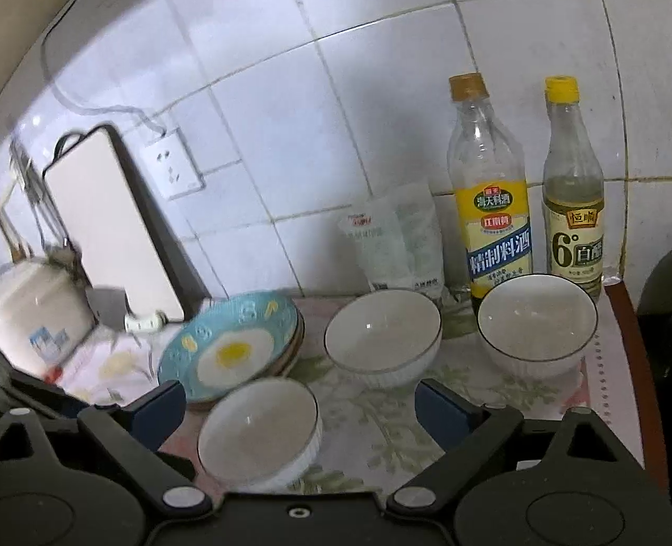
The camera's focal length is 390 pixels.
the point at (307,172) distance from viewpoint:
0.472 m
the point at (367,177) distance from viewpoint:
0.452 m
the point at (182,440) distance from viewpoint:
0.408 m
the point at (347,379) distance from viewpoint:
0.420 m
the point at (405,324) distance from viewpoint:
0.415 m
